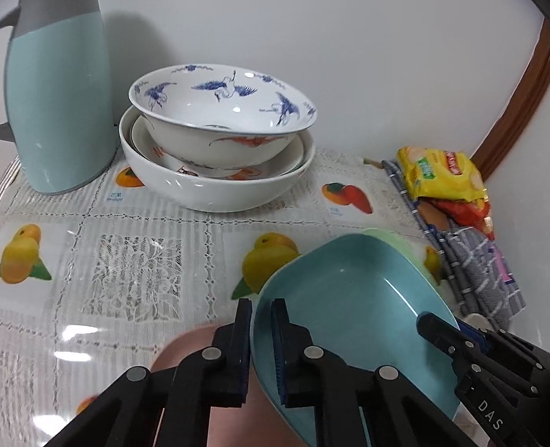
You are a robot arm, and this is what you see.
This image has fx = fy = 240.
**depth of pixel (113, 347)
Roughly is fine.**
0.13 metres

**camera to pixel (127, 358) longer than camera to pixel (170, 246)? (yes/no)**
no

**Relative to the camera, is pixel (214, 431) farther off than pixel (265, 197)? (yes/no)**
no

**the camera and pixel (155, 226) more than 0.1 metres apart? (yes/no)**
yes

**Straight-line distance, pixel (214, 431) to pixel (127, 358)? Roughly is fine.**
0.08 metres

**does pixel (426, 145) exceed 1 metre in distance from the camera
(yes/no)**
no

**Estimate the real-world distance between pixel (170, 246) and pixel (265, 197). Roughly is fine.**
0.09 metres

